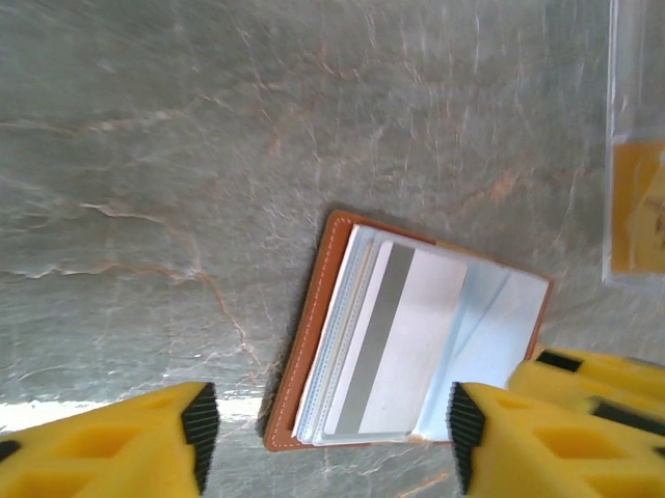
viewer distance to the spot at [401, 65] (cm) ... 16.7
depth at the spot at [297, 348] (cm) ... 16.4
distance camera to the spot at [345, 286] (cm) ... 16.6
sensor-to-spot at [83, 352] distance (cm) ... 13.3
